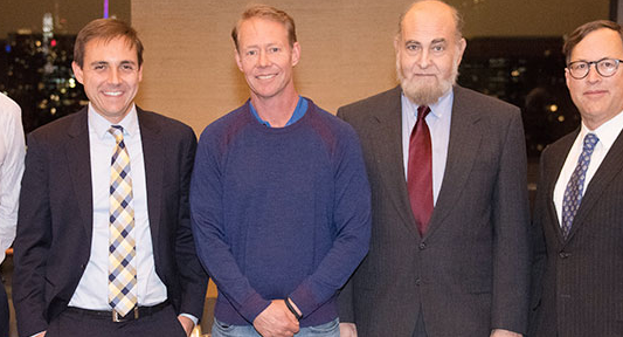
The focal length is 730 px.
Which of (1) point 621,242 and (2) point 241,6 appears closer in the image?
(1) point 621,242

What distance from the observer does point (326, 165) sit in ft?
7.69

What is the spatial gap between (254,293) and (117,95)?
777mm

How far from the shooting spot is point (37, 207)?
92.5 inches

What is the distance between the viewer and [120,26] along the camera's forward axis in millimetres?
2402

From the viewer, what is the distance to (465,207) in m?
2.39

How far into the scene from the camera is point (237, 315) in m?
2.34

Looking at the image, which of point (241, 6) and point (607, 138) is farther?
point (241, 6)

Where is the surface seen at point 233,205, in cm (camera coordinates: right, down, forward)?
(-25, 12, 234)

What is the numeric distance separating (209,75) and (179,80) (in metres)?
0.23

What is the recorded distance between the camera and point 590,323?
235 centimetres

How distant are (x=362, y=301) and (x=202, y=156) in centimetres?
74

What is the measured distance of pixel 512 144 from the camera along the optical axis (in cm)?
246

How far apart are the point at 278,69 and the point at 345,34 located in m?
3.30

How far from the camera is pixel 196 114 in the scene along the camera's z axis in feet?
18.3

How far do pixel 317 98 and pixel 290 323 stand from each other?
3463mm

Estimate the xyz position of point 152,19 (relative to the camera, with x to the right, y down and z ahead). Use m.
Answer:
(-1.21, -1.13, 5.51)

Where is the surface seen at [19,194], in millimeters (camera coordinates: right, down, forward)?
(-1046, 93, 2555)

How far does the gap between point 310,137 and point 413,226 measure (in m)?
0.44

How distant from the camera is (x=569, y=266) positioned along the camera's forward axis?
2387 millimetres

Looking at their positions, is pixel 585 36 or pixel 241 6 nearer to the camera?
pixel 585 36
